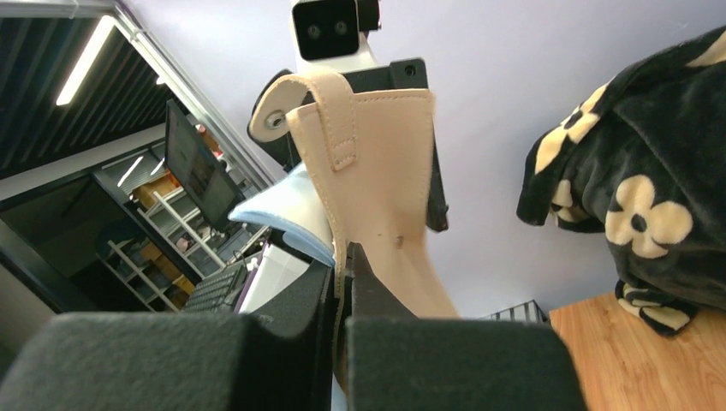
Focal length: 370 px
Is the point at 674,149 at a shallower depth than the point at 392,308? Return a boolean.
False
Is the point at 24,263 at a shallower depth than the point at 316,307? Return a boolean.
False
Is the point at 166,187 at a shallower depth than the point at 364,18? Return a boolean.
False
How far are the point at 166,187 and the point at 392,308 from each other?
The distance separating the point at 166,187 and the point at 392,308 is roughly 463.3 centimeters.
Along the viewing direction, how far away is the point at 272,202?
The camera is separated from the point at 272,202 by 12.3 centimeters.
